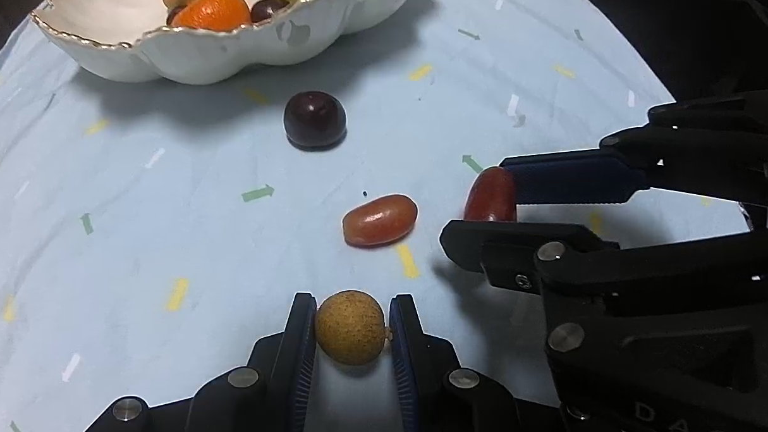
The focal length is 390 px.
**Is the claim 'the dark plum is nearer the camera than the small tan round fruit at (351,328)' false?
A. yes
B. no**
A. yes

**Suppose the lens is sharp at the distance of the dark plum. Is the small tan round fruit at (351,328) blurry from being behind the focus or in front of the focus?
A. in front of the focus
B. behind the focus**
A. in front of the focus

